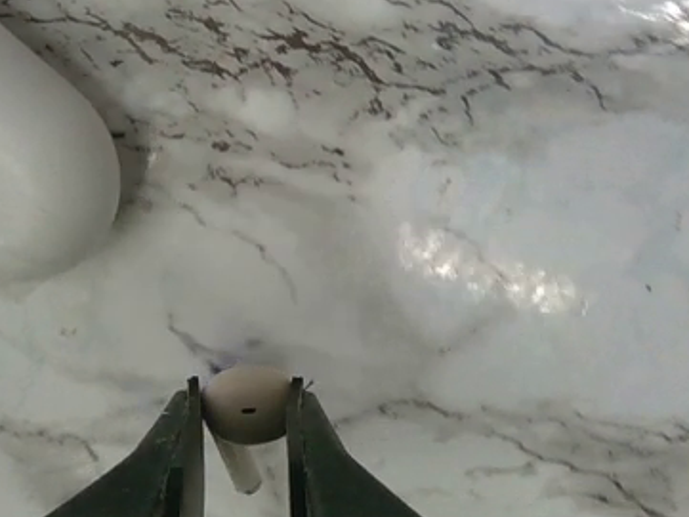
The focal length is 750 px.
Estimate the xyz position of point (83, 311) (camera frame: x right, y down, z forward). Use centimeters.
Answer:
(-5.5, 1.1, 15.4)

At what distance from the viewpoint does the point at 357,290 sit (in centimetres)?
15.4

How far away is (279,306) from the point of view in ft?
0.51

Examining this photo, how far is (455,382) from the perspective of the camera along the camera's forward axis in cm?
16.3

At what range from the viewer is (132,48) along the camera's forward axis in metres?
0.13

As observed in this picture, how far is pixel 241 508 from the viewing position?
0.18 meters

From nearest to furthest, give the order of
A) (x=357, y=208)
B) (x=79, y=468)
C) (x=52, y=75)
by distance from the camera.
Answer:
(x=52, y=75), (x=357, y=208), (x=79, y=468)

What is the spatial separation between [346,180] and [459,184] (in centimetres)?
2.1

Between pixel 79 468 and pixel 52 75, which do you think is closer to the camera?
pixel 52 75

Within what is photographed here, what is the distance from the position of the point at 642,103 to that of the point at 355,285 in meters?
0.06

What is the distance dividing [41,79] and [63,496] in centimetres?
10.3

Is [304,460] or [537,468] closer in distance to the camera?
[304,460]

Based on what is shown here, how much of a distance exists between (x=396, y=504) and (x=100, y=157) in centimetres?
7.8

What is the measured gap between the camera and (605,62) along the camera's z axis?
0.454ft

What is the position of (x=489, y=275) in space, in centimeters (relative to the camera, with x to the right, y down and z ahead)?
(2.9, 0.4, 15.4)

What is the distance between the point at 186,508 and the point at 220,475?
0.265ft

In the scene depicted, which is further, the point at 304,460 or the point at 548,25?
the point at 548,25

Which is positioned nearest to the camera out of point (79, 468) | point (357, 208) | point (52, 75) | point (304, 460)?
point (304, 460)

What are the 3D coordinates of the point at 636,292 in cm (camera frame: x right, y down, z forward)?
(5.9, 0.7, 15.6)

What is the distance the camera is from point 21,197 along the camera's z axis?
0.12 m

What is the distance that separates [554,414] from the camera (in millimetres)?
167

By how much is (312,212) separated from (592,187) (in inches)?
2.10

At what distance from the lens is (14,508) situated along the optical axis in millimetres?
174
